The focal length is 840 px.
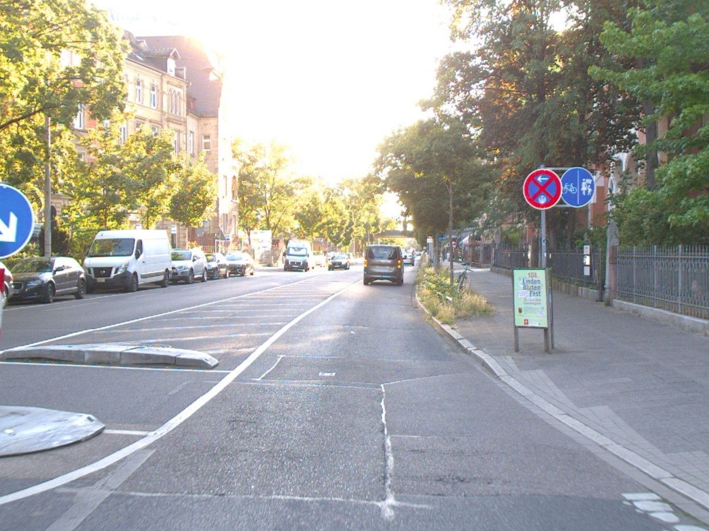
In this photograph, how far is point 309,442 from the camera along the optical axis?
24.2 feet

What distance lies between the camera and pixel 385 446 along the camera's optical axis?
7245 mm

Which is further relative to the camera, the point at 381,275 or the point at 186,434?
the point at 381,275

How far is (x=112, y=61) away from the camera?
27.4 m

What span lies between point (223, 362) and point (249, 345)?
212 cm

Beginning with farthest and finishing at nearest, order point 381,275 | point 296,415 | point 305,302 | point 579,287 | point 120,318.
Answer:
point 381,275, point 305,302, point 579,287, point 120,318, point 296,415

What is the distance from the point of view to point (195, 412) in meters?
8.55

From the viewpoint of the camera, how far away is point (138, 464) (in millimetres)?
6398

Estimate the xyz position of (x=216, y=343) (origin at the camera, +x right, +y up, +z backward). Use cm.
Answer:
(-246, -131, -1500)

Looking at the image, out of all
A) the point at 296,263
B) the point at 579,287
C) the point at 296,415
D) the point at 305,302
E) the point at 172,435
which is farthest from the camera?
the point at 296,263

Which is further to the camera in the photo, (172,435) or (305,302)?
(305,302)

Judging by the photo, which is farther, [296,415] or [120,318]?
[120,318]

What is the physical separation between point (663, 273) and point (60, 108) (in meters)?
20.4

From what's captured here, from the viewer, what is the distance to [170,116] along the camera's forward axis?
72899 millimetres

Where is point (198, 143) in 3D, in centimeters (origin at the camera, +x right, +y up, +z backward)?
(-1483, 1110, -8003)

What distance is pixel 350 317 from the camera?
21.9 m

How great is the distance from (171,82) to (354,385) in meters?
66.3

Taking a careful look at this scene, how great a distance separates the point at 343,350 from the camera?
14.2m

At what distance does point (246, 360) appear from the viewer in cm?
1267

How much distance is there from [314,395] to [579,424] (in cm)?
311

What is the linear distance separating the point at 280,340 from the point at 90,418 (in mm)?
7647

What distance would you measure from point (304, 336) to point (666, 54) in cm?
871

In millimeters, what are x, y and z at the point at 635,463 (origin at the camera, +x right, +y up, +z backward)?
(2293, -1539, -6840)
